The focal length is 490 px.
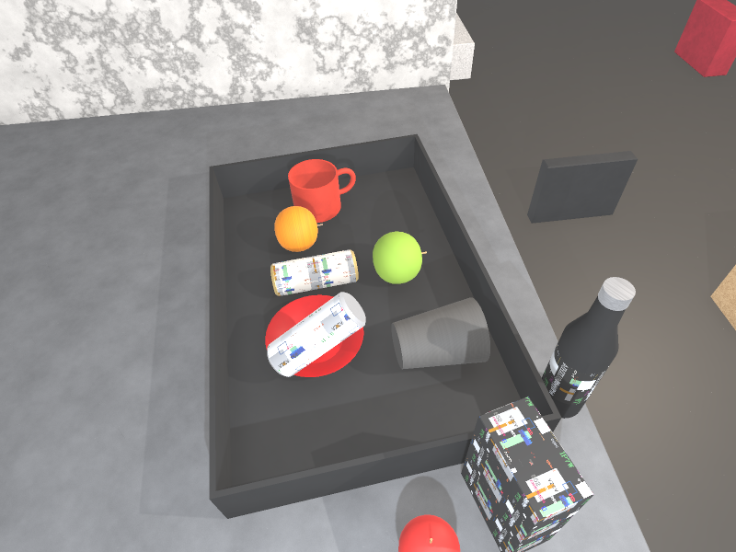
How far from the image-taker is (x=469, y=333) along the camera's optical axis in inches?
24.82

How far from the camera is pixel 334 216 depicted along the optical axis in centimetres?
90.6

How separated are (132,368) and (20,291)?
284 mm

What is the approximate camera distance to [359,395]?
0.67 m

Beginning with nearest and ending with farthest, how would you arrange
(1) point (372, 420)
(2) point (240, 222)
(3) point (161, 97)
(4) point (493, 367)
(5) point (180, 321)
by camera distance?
1. (1) point (372, 420)
2. (4) point (493, 367)
3. (5) point (180, 321)
4. (2) point (240, 222)
5. (3) point (161, 97)

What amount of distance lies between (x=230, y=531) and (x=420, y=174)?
0.68m

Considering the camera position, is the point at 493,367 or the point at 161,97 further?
the point at 161,97

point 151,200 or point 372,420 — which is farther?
point 151,200

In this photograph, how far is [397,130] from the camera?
3.583ft

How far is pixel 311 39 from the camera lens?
1100 mm

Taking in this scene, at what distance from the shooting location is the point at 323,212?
88.3 centimetres

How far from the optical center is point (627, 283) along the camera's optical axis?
1.592 feet

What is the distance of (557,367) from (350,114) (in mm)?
792

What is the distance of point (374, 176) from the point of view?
981 mm

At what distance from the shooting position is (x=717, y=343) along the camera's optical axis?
1737 mm

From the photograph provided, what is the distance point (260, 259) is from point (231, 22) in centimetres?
57.6

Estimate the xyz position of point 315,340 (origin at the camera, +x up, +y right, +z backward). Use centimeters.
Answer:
(-8.2, -6.7, -61.8)

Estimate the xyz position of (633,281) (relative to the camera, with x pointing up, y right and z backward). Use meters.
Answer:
(-0.020, 1.058, -1.939)

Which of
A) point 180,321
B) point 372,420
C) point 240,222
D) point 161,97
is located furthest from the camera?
point 161,97

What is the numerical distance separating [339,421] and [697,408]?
147.2cm

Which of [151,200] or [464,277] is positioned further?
[151,200]

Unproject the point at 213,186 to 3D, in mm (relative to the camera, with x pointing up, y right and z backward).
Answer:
(161, -276, -870)

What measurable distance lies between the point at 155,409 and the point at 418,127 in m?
0.79
